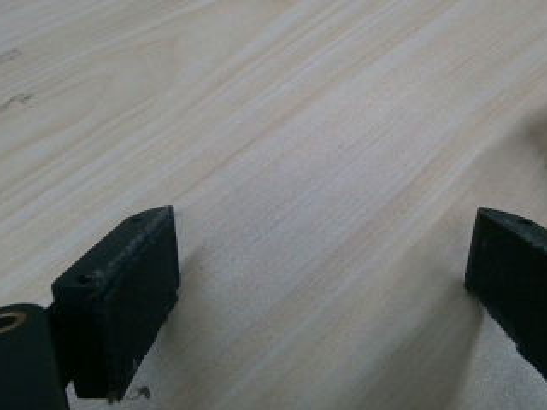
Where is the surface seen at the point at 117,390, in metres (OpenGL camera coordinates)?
(-0.027, -0.033, -0.066)

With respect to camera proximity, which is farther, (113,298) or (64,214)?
(64,214)

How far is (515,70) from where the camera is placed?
0.139 meters

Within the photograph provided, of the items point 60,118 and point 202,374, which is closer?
point 202,374

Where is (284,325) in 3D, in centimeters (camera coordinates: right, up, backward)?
(0.3, -3.2, -9.9)

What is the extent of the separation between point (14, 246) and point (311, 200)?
3.55 inches

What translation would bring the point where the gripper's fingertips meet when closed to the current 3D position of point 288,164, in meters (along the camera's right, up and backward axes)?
(-0.010, 0.021, -0.010)

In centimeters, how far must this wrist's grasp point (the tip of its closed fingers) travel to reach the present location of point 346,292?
2.1

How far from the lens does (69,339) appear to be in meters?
0.064

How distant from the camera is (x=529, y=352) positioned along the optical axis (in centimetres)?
7.1

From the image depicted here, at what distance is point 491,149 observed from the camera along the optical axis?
122 mm

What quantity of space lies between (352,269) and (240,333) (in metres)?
0.036

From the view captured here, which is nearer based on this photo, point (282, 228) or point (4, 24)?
point (282, 228)

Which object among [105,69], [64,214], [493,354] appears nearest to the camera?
[493,354]

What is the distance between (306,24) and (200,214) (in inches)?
3.76

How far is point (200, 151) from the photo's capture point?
12.7 cm

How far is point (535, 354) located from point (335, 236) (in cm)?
5.6

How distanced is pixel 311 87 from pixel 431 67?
0.158 feet

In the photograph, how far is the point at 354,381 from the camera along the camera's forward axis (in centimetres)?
9.2

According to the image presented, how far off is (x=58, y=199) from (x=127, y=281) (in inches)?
2.66

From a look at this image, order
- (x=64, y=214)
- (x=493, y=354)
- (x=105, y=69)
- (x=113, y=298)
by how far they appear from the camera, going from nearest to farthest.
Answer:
(x=113, y=298), (x=493, y=354), (x=64, y=214), (x=105, y=69)

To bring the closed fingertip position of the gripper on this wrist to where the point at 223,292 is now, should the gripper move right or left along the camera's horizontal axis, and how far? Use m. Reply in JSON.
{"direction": "left", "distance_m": 0.029}

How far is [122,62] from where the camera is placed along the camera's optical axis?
5.84 inches

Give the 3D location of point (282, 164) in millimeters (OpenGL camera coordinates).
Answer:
(3, 13, -123)

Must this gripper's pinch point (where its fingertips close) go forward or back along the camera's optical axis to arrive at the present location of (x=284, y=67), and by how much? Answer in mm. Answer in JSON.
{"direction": "forward", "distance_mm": 31}

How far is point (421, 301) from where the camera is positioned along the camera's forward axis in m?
0.100

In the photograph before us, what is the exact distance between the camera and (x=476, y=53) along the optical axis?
144 millimetres
